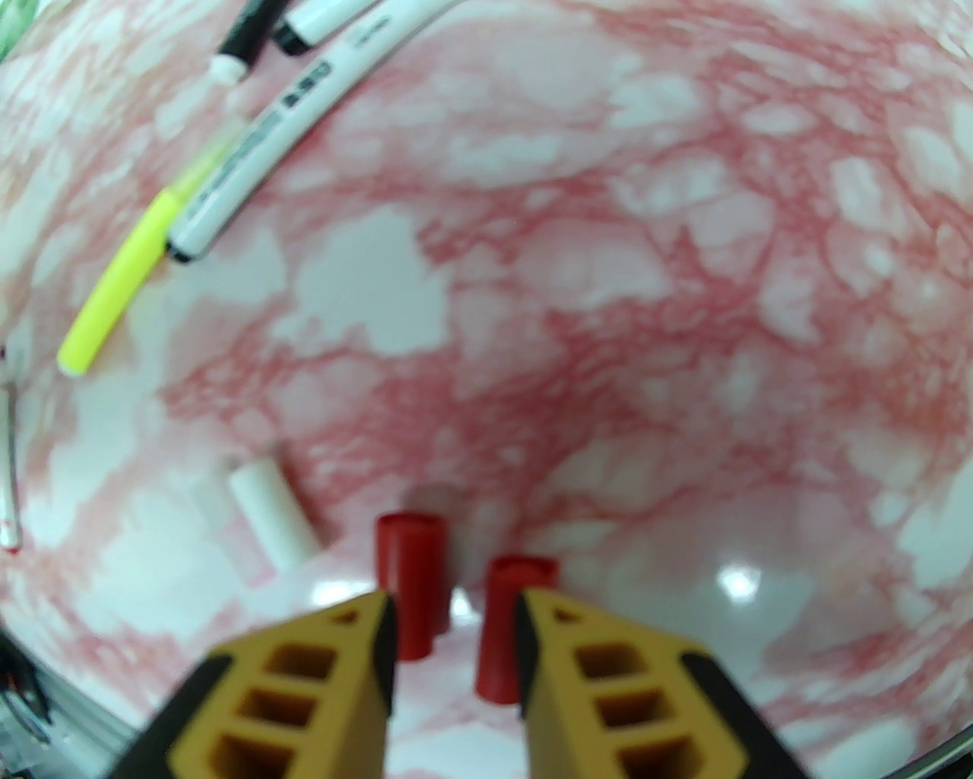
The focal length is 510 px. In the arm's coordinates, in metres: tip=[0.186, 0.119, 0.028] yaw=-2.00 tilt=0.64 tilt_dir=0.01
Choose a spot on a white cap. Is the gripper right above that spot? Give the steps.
White cap: at (228, 71)
Spot straight below the gripper: (491, 590)
Error right in the image ~ -0.093 m
Error up in the image ~ 0.162 m
Image right, in the arm's axes = (cos(yaw), sin(yaw)) = (cos(-2.00), sin(-2.00)) = (-0.416, -0.909)
Image up, in the arm's axes = (-sin(yaw), cos(yaw)) = (0.909, -0.416)
Move = error right * image right + error up * image up = -0.093 * (-0.416, -0.909) + 0.162 * (0.909, -0.416) = (0.186, 0.017) m
New position = tip + move = (0.186, 0.119) + (0.186, 0.017) = (0.372, 0.136) m
Length of the move = sqrt(0.186**2 + 0.017**2) = 0.187 m
Lined up (within 0.02 m)? 0.187 >= 0.02, so no
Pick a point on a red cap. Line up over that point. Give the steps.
Red cap: at (410, 542)
Spot straight below the gripper: (491, 590)
Error right in the image ~ -0.020 m
Error up in the image ~ 0.010 m
Image right, in the arm's axes = (cos(yaw), sin(yaw)) = (cos(-2.00), sin(-2.00)) = (-0.416, -0.909)
Image up, in the arm's axes = (-sin(yaw), cos(yaw)) = (0.909, -0.416)
Move = error right * image right + error up * image up = -0.020 * (-0.416, -0.909) + 0.010 * (0.909, -0.416) = (0.017, 0.014) m
New position = tip + move = (0.186, 0.119) + (0.017, 0.014) = (0.203, 0.133) m
Length of the move = sqrt(0.017**2 + 0.014**2) = 0.022 m
Lined up before moving (within 0.02 m)? 0.022 >= 0.02, so no
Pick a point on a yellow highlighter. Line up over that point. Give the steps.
Yellow highlighter: at (143, 247)
Spot straight below the gripper: (491, 590)
Error right in the image ~ -0.124 m
Error up in the image ~ 0.097 m
Image right, in the arm's axes = (cos(yaw), sin(yaw)) = (cos(-2.00), sin(-2.00)) = (-0.416, -0.909)
Image up, in the arm's axes = (-sin(yaw), cos(yaw)) = (0.909, -0.416)
Move = error right * image right + error up * image up = -0.124 * (-0.416, -0.909) + 0.097 * (0.909, -0.416) = (0.140, 0.072) m
New position = tip + move = (0.186, 0.119) + (0.140, 0.072) = (0.326, 0.191) m
Length of the move = sqrt(0.140**2 + 0.072**2) = 0.157 m
Lined up before moving (within 0.02 m)? 0.157 >= 0.02, so no
